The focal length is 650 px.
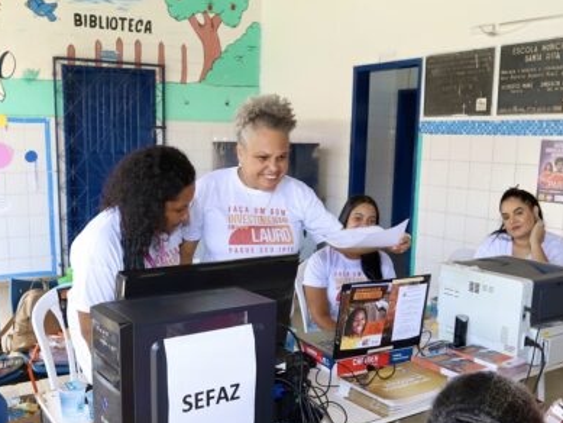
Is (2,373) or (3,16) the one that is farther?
(3,16)

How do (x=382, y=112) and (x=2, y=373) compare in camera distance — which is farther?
(x=382, y=112)

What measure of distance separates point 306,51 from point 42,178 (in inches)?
108

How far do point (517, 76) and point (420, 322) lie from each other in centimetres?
279

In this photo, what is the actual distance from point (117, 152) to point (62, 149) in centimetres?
52

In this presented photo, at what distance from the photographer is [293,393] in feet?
5.68

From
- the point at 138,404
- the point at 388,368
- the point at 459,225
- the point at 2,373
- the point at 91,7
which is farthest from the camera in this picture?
the point at 91,7

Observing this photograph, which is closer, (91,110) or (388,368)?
(388,368)

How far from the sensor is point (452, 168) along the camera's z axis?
16.0 ft

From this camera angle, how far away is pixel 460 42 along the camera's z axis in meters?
4.75

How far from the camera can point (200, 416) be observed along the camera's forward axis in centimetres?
140

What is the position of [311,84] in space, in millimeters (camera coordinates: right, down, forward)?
(283, -1187, 6302)

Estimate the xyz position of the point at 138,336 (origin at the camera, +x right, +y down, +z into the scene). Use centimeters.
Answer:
(-29, 25, 128)

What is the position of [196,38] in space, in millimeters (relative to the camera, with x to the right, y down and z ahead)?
(-846, -1686, 6534)

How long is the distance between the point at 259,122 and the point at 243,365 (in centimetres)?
120

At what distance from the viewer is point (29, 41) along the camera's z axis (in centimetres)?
575

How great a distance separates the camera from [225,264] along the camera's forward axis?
1.69m

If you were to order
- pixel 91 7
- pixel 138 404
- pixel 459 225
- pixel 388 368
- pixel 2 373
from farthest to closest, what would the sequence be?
pixel 91 7 → pixel 459 225 → pixel 2 373 → pixel 388 368 → pixel 138 404

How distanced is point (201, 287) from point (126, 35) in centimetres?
506

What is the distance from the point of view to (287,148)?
2547 millimetres

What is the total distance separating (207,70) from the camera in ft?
21.7

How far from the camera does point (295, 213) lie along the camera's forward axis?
2.58m

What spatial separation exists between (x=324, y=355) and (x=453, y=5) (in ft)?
11.6
